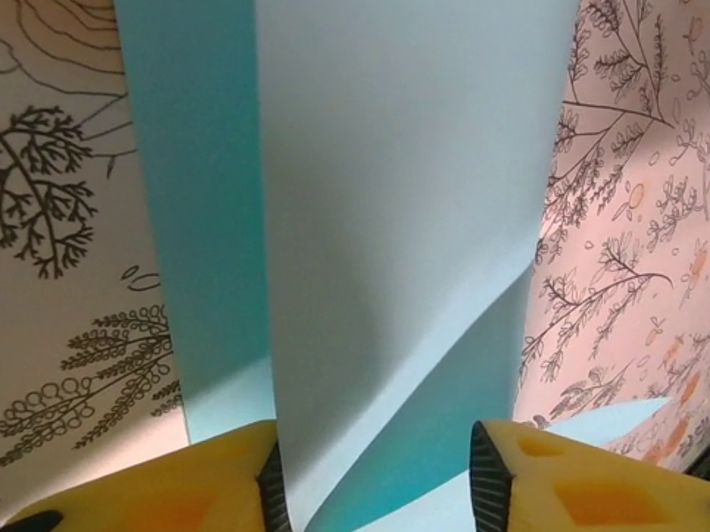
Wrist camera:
Camera-to-spot at (x=249, y=165) range? No need to be exact.
Answer: It's about 90 mm away.
In this picture, how far from the camera is the spot at (x=519, y=307)? No need to be exact.
Answer: About 164 mm.
Give the 3D distance separating the spot at (x=610, y=302) and the spot at (x=269, y=28). No need to be exact.
Answer: It's about 169 mm.
